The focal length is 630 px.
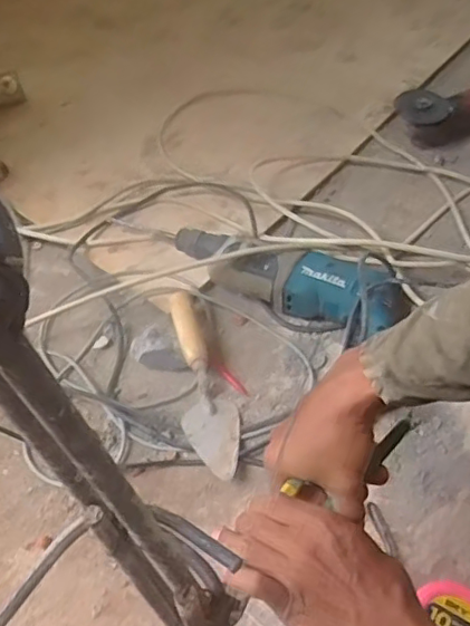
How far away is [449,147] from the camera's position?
1.101 metres

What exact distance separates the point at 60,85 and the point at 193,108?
28.5 cm

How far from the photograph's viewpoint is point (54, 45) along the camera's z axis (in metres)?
1.351

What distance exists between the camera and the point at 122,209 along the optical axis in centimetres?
103.8

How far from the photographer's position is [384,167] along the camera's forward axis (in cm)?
107.9

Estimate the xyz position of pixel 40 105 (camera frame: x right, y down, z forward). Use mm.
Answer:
(-375, -400, 1214)

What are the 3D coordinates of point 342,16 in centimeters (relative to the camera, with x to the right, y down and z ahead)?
(23.3, -64.5, 135.9)

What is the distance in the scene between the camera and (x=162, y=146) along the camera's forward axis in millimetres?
1139

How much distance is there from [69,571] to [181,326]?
0.325m

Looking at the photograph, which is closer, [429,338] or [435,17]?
[429,338]

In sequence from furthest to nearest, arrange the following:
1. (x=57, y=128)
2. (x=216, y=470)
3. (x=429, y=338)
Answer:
(x=57, y=128)
(x=216, y=470)
(x=429, y=338)

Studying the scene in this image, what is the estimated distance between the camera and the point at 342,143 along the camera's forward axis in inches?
43.98

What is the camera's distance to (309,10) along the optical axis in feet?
4.532

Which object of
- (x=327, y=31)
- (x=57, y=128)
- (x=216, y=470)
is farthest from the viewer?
(x=327, y=31)

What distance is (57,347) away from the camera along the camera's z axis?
2.933ft

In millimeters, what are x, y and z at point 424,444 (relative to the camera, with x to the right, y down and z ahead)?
(233, 162, 780)

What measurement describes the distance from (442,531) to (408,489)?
5.9 centimetres

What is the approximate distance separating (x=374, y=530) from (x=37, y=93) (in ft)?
3.313

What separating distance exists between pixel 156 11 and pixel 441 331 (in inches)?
48.67

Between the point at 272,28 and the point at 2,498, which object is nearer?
the point at 2,498

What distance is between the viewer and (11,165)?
3.704 ft

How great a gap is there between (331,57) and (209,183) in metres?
0.439

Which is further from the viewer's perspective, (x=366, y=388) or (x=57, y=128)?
(x=57, y=128)
